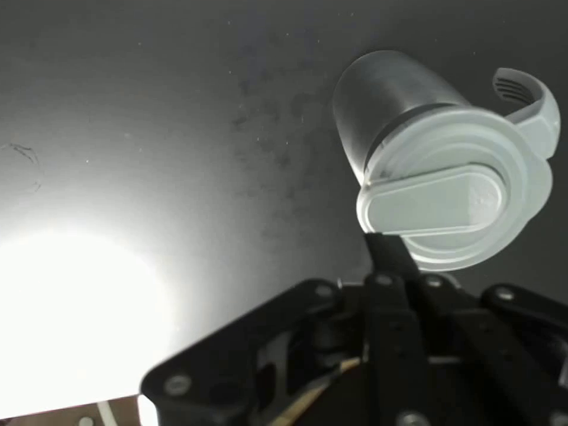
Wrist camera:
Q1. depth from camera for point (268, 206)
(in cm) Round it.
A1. Estimated at 48cm.

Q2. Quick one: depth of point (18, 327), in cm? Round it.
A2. Around 58cm.

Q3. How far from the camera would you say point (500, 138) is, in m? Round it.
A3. The depth is 0.19m.

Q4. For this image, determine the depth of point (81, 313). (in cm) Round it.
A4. That's 57cm.

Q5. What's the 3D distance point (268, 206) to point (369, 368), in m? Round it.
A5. Roughly 0.40m in a straight line.

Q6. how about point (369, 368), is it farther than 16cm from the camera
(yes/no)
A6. no

